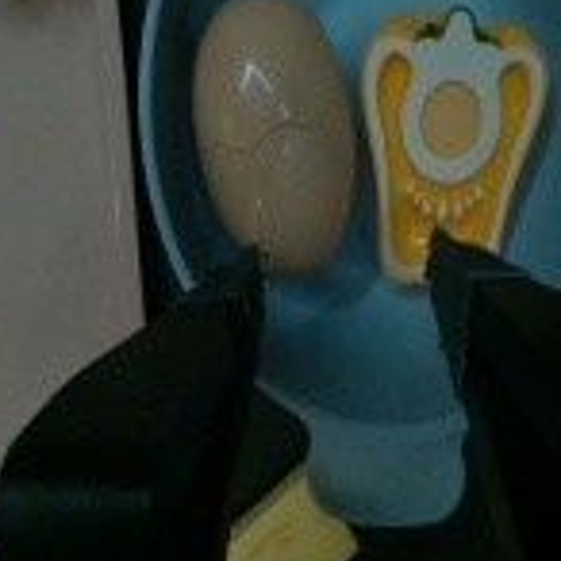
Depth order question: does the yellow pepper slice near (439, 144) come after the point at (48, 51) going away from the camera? Nope
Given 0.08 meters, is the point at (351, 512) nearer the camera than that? Nope
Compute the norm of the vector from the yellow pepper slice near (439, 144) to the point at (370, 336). 4.6 centimeters
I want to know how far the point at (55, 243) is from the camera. 20.1 centimeters
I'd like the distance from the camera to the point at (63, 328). 20.5 centimeters
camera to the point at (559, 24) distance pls 15.5 centimeters
